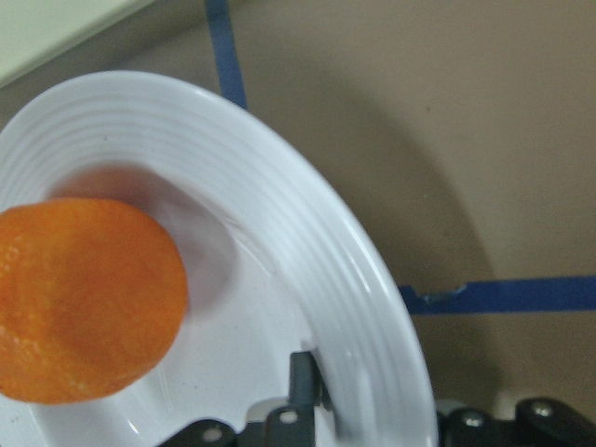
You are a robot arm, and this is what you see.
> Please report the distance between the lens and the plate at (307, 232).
The camera is 11.6 cm from the plate at (307, 232).
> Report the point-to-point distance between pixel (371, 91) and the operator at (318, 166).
I don't see any operator in this image.
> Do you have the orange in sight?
Yes.
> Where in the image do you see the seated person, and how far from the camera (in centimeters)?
This image doesn't seem to have a seated person in it.
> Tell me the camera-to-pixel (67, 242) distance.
It's about 13.5 cm away.
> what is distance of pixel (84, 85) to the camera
Pixel (84, 85) sits about 13.9 cm away.
